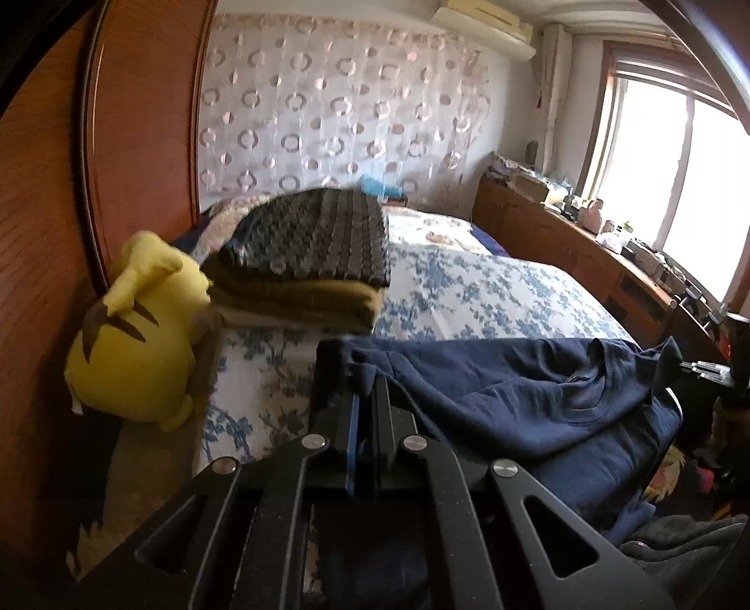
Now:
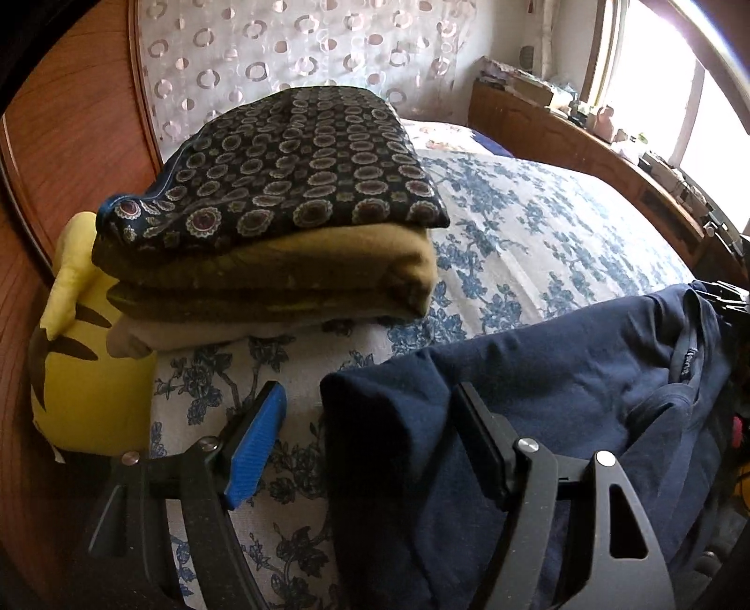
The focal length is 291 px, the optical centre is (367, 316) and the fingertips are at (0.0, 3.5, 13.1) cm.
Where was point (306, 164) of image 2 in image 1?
[326, 248]
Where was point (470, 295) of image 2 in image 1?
[404, 329]
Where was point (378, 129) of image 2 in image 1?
[369, 232]
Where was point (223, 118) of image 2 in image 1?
[276, 201]
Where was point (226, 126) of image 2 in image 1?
[279, 210]
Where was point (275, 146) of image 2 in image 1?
[310, 233]
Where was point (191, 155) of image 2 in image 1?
[259, 225]
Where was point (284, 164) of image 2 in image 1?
[314, 246]
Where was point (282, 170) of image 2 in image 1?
[313, 249]
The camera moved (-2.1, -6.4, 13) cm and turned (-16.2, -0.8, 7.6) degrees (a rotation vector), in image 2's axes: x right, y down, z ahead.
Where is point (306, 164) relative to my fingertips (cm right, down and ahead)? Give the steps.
Match in image 1: (326, 248)
Lens distortion: too large to triangulate
Estimated depth ≈ 13.8 cm
Right of the camera ≈ -3.3 cm
Down from the camera ≈ -8.1 cm
From the fingertips = (right, down, depth) - fingertips = (-3.3, -8.1, 13.8) - (0.0, 3.5, 13.1) = (-3.3, -11.6, 0.7) cm
Between the fingers? no
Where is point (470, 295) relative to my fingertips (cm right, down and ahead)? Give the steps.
Match in image 1: (404, 329)
Lens distortion: small
Without the rotation = (404, 329) rotated by (16.2, 0.8, -7.6) degrees = (405, 240)
Disparity in x = 405 - 470 = -65 px
Pixels from centre = 405 - 367 = 38 px
Depth = (focal length * move right - pixels from centre * move ahead) / disparity = (291 * (-2.1) - 38 * 13) / (-65) = (-611.1 - 494) / (-65) = -1105.1 / (-65) = 17.0 cm
Right of the camera ≈ 6.3 cm
Down from the camera ≈ -1.3 cm
From the fingertips = (right, down, depth) - fingertips = (6.3, -1.3, 17.0) - (0.0, 3.5, 13.1) = (6.3, -4.8, 3.9) cm
Between the fingers? no
